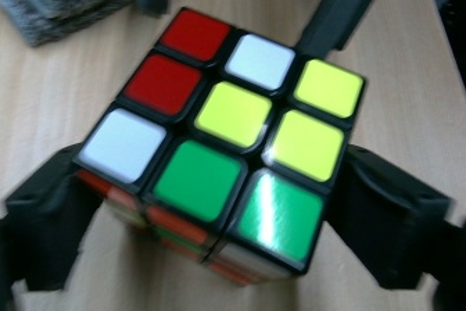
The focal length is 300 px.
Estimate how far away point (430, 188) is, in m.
0.062
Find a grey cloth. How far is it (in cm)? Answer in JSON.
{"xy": [42, 29], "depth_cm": 14.4}
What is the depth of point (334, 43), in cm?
9.8
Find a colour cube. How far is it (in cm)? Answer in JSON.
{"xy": [211, 153], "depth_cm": 6.3}
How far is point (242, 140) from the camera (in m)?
0.064
